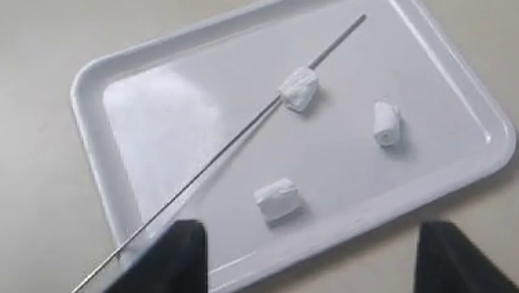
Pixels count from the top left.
Which image direction, right or left, takes a centred tool toward the tray located at (158, 104)? Answer in JSON.
=> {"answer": "left"}
Hit the tray located at (158, 104) sideways toward the nearest side edge of the frame. Which way is that, left or right? Answer in JSON.
=> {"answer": "left"}
